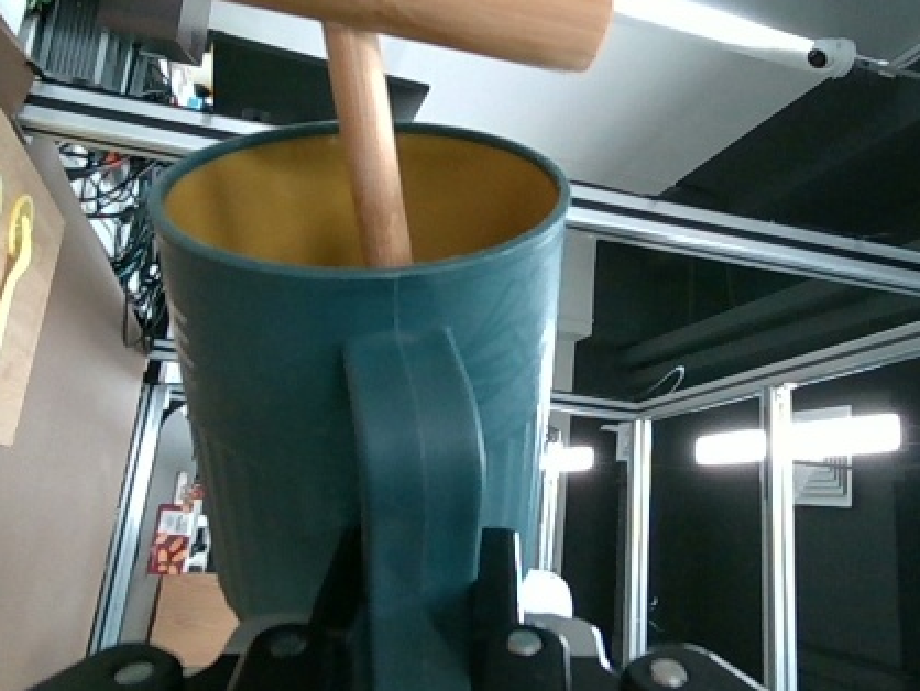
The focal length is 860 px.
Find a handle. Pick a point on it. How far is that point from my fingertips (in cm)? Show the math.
Where the fingertips would meet: pixel (426, 576), depth ≈ 16.4 cm
Handle: pixel (408, 381), depth ≈ 12.8 cm
Ahead = object depth − fingertip depth = 12.8 − 16.4 = -3.6 cm
Right of the fingertips ≈ 0.0 cm
Down from the fingertips ≈ -4.3 cm
Total distance = √(ahead² + right² + down²) = √((-3.6)² + 0.0² + (-4.3)²) = 5.6 cm
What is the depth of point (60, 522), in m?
1.233
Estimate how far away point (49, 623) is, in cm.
129.2
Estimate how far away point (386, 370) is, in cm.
12.9
